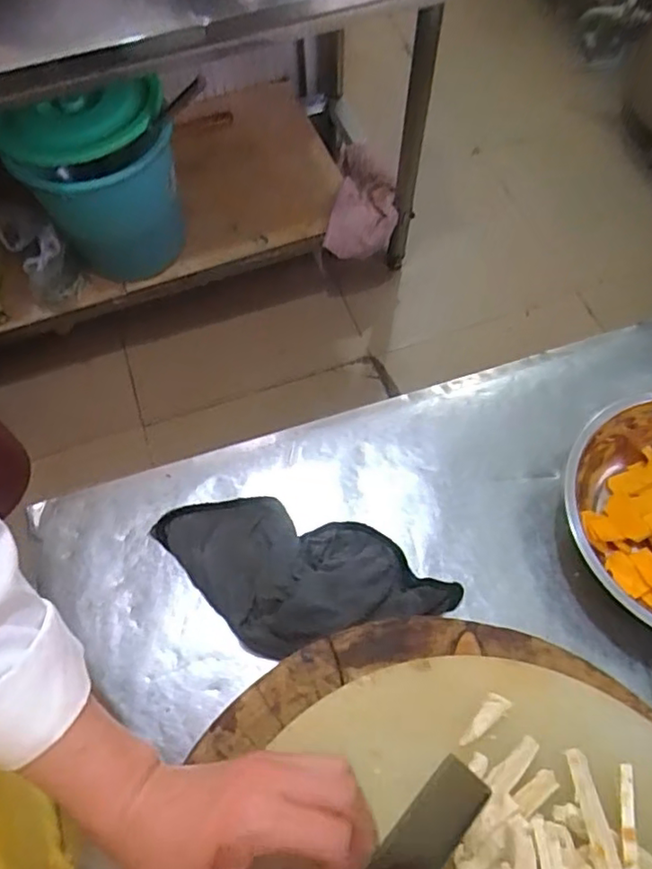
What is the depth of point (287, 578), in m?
0.519
